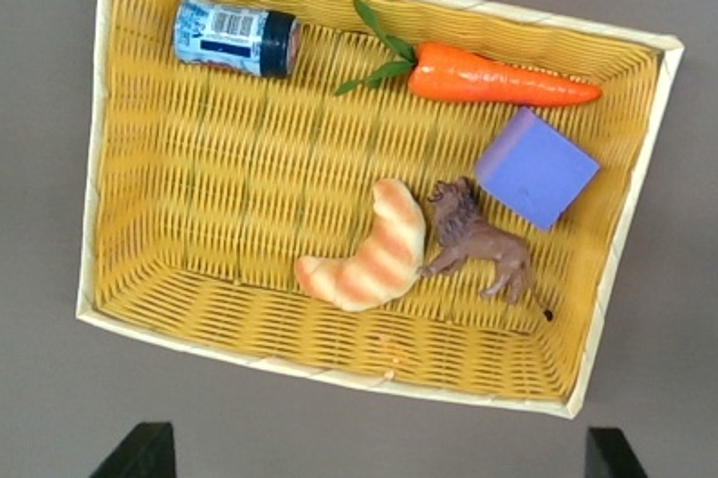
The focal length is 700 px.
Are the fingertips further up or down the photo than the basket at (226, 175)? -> Down.
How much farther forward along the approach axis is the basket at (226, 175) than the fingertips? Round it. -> Approx. 0.40 m.
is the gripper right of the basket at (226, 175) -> Yep.
